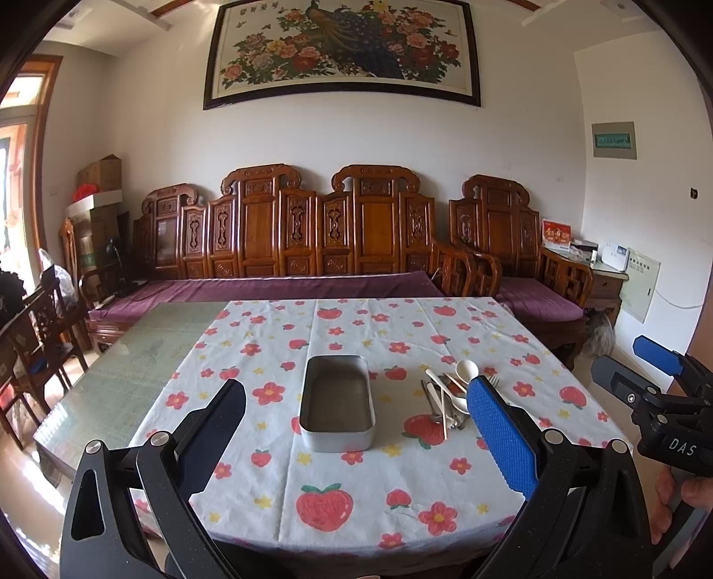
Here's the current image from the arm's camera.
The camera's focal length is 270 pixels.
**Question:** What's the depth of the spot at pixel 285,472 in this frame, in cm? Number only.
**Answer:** 35.8

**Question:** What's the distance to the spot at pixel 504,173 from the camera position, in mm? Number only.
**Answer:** 1494

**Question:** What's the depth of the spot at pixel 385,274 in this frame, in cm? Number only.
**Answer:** 159.7

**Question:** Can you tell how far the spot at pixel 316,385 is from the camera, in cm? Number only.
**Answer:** 55.4

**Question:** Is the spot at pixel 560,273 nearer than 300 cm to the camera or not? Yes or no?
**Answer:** yes

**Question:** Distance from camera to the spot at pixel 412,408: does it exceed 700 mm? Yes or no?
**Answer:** no

